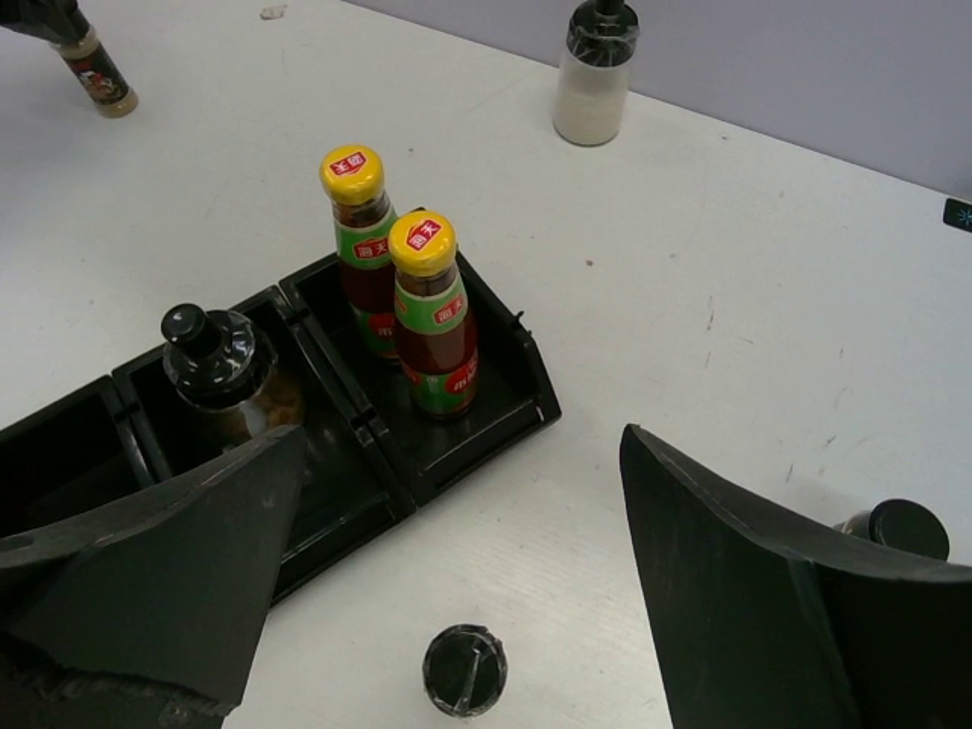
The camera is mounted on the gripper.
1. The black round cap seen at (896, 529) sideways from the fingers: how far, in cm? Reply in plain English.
Just about 23 centimeters right.
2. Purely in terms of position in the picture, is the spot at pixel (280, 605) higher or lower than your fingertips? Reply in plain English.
In the picture, the spot at pixel (280, 605) appears lower than the fingertips.
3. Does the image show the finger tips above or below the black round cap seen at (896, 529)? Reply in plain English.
In the image, the finger tips are above the black round cap seen at (896, 529).
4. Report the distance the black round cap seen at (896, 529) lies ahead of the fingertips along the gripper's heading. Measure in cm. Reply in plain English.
Roughly 5 centimeters ahead of the tips.
